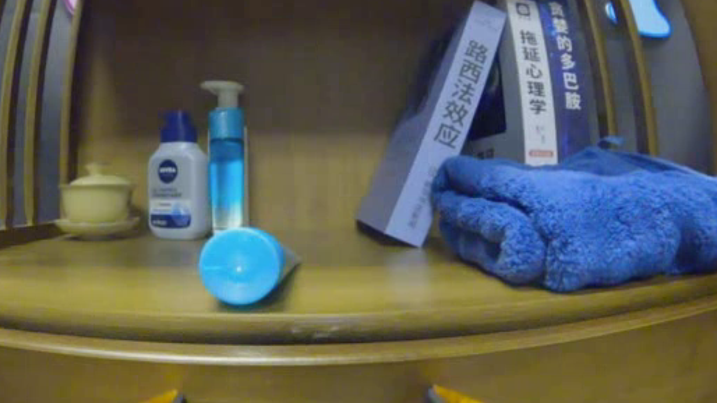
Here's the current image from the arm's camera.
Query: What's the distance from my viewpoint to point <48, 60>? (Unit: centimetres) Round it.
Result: Around 40 centimetres
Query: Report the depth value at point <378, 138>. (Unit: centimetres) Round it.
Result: Around 53 centimetres
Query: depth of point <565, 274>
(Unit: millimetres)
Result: Around 180 millimetres
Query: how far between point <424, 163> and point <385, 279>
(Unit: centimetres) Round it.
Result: Around 16 centimetres
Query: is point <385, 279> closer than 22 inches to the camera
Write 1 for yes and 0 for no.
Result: 1
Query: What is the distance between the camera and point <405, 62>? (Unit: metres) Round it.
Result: Around 0.54 metres
